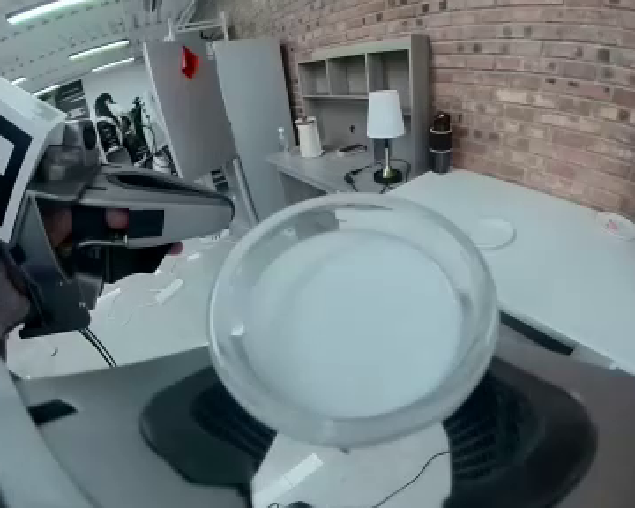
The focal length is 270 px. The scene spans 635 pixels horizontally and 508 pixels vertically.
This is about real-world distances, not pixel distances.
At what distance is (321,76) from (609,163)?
154.2 cm

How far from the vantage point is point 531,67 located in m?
0.572

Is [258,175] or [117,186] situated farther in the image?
[258,175]

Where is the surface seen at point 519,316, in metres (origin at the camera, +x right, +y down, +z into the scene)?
(0.419, 0.149, 0.471)

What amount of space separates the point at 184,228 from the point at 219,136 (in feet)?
5.891

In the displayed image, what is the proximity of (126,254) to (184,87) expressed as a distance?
1.632 metres

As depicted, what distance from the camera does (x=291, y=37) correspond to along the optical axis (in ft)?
5.093

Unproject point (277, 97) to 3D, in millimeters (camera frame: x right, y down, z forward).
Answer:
(-334, -1164, 1817)

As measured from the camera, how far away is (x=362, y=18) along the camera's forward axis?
101.8 cm

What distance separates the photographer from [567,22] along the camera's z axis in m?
0.395

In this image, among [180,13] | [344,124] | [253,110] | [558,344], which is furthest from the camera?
[180,13]

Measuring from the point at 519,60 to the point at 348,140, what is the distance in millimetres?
1074

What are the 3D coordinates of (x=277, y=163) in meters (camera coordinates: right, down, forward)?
(-0.242, -0.524, 1.509)

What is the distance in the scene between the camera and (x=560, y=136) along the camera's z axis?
0.616m

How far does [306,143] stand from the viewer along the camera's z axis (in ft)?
4.661

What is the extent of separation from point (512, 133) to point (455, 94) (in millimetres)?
287

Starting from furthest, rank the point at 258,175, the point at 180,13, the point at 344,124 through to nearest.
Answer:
the point at 180,13
the point at 258,175
the point at 344,124

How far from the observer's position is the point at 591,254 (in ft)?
1.646

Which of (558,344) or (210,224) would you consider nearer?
(210,224)

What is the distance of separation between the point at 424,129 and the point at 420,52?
1.107 ft

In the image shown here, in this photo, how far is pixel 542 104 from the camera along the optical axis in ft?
2.009

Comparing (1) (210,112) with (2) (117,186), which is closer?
(2) (117,186)

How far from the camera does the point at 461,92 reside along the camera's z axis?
0.843 m
